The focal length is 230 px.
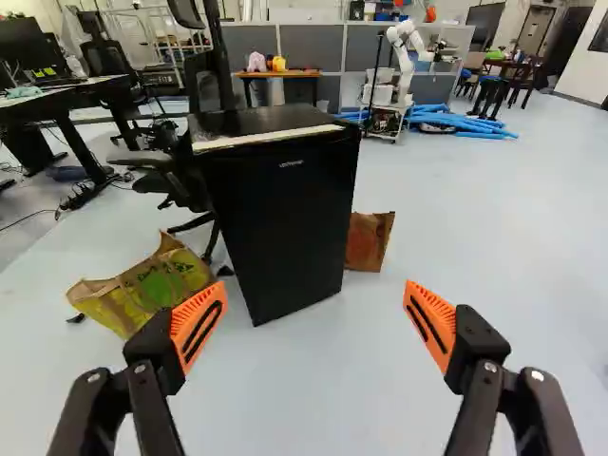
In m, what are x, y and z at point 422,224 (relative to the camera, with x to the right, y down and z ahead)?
(0.772, -0.097, 1.603)

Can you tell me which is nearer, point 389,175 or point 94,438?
point 94,438

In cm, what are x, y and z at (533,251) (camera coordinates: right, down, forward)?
(138.8, 8.1, 140.2)

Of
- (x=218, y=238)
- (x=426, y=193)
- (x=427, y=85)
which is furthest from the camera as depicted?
(x=427, y=85)

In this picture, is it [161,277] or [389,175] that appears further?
[389,175]

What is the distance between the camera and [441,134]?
3.114 m

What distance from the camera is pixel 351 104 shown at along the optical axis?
328.4 centimetres

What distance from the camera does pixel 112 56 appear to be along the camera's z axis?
1957 mm

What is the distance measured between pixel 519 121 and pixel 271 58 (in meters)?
4.082

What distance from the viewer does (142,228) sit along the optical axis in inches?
62.69

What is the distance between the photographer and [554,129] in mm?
3352

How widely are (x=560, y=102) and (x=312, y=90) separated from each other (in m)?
6.238

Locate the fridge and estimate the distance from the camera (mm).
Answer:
[278, 223], 726 mm

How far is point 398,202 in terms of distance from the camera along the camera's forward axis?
1813mm

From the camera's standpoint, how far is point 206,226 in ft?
5.199

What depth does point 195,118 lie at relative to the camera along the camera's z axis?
74.3cm

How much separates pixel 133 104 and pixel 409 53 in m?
3.152

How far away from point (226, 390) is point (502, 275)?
148.9 cm
